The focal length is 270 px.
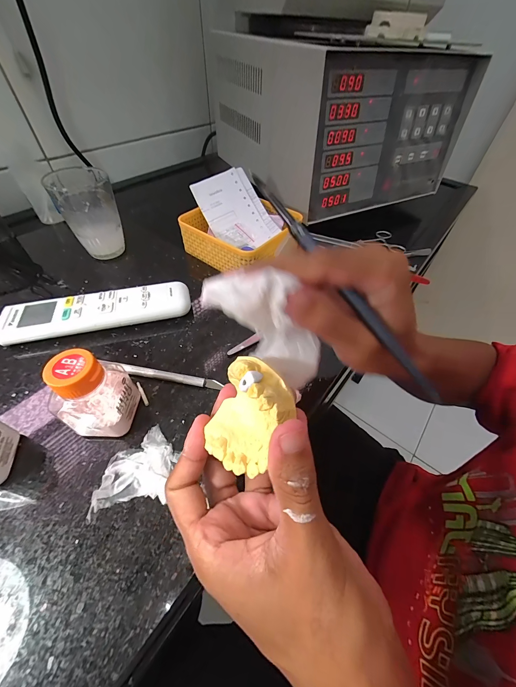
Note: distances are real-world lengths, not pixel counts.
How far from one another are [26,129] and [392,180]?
632mm

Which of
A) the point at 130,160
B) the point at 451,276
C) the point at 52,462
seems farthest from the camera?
the point at 451,276

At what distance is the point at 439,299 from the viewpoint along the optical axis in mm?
1001

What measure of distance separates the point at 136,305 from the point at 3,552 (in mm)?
202

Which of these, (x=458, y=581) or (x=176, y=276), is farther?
(x=176, y=276)

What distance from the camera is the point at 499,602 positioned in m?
0.180

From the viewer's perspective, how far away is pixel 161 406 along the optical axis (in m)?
0.236

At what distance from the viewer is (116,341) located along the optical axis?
0.916ft

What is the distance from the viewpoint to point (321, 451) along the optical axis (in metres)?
0.498

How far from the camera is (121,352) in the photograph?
0.270m

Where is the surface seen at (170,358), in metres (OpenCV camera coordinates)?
(-0.086, 0.013, 0.267)

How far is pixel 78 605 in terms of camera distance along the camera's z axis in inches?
6.29

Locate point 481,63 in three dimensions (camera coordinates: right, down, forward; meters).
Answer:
(0.338, -0.425, 0.382)

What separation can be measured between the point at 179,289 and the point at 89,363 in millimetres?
145

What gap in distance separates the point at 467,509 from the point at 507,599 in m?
0.111

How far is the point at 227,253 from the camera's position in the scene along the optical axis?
330mm

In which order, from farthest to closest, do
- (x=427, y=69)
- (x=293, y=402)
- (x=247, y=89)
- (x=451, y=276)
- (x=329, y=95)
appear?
1. (x=451, y=276)
2. (x=247, y=89)
3. (x=427, y=69)
4. (x=329, y=95)
5. (x=293, y=402)

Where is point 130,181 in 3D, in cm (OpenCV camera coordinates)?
(-27.1, -34.8, 56.7)

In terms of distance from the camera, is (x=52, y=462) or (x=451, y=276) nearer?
(x=52, y=462)

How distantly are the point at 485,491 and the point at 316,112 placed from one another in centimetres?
47.8

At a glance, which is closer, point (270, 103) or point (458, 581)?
point (458, 581)

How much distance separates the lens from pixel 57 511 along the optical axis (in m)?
0.187

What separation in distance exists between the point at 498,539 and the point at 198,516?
23.8cm
